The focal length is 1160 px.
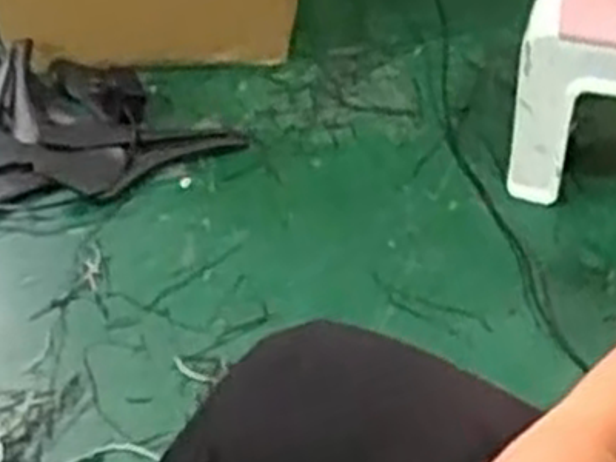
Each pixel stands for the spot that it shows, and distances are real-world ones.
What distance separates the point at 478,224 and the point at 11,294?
478mm

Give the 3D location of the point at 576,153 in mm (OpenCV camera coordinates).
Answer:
(277, -80, 1175)

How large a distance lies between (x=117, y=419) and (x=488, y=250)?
0.391 metres

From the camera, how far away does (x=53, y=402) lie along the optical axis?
107.7 cm

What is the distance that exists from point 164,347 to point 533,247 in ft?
1.222

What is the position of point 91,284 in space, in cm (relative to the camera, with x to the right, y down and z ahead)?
(-21.5, 5.2, 118.7)

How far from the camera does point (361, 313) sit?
3.728 feet

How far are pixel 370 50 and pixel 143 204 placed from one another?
383mm

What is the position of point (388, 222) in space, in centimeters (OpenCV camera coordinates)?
(8.6, -0.9, 122.7)

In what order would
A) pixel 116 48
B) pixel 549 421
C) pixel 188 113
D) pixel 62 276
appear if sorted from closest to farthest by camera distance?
1. pixel 549 421
2. pixel 62 276
3. pixel 188 113
4. pixel 116 48

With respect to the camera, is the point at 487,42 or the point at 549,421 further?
the point at 487,42

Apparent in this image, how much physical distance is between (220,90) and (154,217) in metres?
0.235

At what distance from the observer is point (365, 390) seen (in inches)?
20.29

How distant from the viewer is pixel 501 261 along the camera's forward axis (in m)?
1.140

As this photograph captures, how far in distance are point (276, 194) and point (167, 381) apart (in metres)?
0.276

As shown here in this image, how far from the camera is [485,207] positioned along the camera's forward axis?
118.8 cm

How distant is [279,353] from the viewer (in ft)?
1.759

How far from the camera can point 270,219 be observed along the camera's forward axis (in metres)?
1.238

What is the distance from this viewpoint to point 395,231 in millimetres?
1214

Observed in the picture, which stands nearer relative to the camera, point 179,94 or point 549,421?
point 549,421

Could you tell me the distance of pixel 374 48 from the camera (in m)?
1.472

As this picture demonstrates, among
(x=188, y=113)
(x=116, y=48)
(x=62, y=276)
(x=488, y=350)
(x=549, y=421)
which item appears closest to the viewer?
(x=549, y=421)

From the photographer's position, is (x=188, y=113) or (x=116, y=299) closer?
(x=116, y=299)
